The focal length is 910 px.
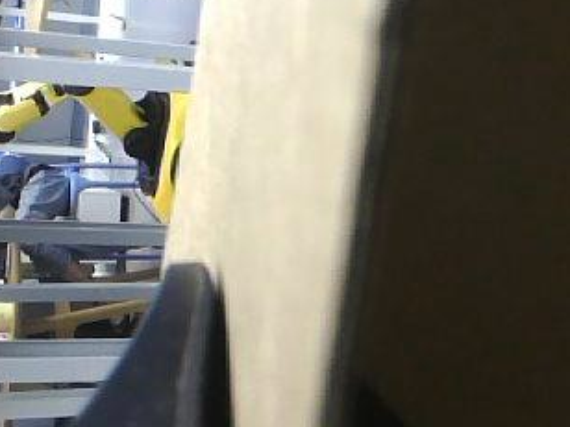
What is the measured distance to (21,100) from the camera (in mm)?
3546

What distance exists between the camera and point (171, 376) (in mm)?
90

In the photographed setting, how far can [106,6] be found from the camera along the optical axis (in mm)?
4782

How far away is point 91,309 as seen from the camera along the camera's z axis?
3.09 m

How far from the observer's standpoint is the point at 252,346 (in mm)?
94
